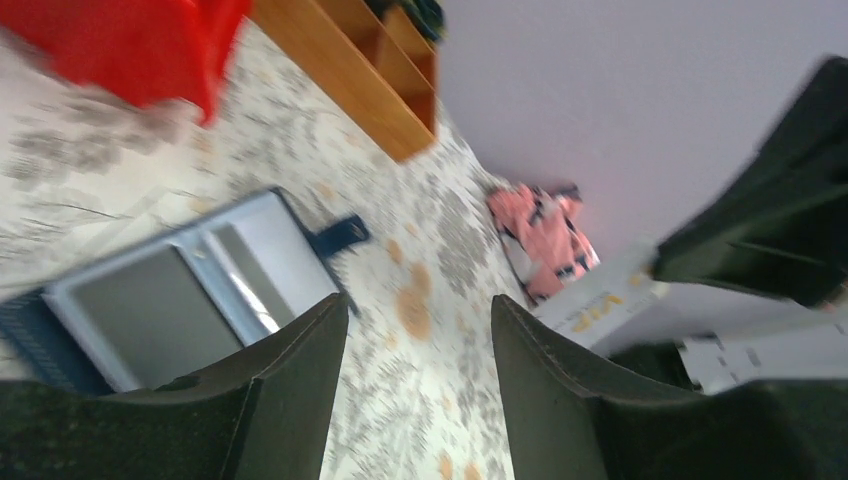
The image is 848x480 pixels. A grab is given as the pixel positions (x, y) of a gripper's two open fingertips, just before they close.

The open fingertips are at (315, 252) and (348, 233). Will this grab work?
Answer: Yes

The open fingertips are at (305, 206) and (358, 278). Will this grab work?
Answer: Yes

